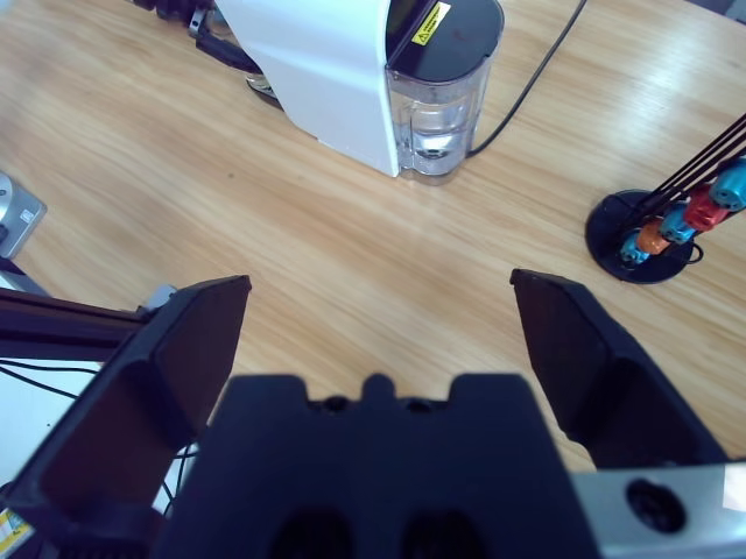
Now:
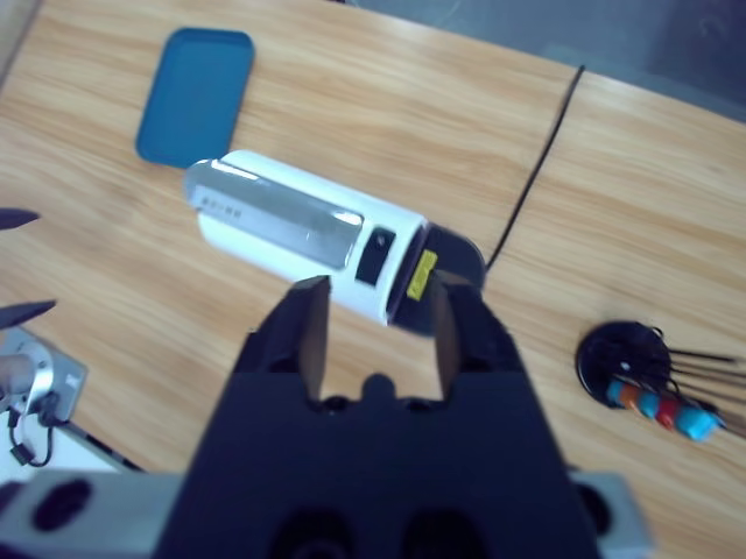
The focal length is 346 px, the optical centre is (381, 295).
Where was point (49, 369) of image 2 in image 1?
[6, 203]
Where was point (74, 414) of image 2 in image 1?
[18, 251]
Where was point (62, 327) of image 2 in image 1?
[34, 166]
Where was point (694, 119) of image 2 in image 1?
[709, 22]
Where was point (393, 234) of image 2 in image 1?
out of view
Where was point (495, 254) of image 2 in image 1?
[508, 118]
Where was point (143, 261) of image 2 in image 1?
[135, 105]
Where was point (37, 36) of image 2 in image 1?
out of view
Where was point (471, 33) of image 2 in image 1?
hidden
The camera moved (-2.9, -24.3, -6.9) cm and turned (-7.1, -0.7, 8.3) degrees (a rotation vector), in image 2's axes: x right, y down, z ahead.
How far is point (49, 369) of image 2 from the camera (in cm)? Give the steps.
Same point in image 1: (6, 203)
Lens distortion: too large to triangulate
Depth by eye ≈ 55.8 cm
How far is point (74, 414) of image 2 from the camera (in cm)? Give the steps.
Same point in image 1: (18, 251)
Lens distortion: too large to triangulate
Depth by eye ≈ 56.9 cm
